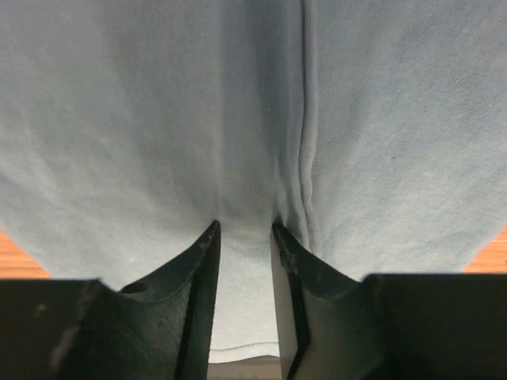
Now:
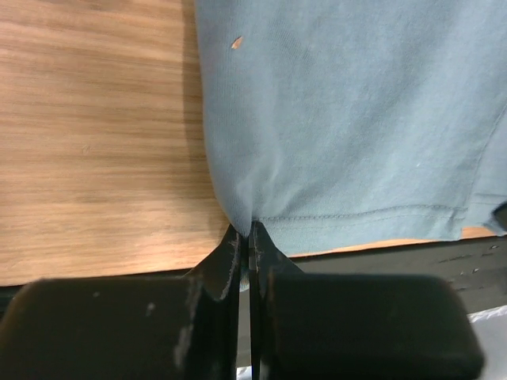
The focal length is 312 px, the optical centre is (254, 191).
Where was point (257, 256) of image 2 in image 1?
on the gripper
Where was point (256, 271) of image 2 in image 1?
on the gripper
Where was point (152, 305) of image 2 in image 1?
on the gripper
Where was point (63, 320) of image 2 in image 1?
on the gripper
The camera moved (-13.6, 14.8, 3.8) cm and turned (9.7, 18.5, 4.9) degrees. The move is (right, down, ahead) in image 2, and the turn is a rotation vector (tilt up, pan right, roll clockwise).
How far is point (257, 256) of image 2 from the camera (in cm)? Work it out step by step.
Match in image 1: it moves with the camera, so can't triangulate
Estimated depth ≈ 10.1 cm
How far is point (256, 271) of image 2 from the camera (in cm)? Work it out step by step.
Match in image 1: it moves with the camera, so can't triangulate
Estimated depth ≈ 8.9 cm
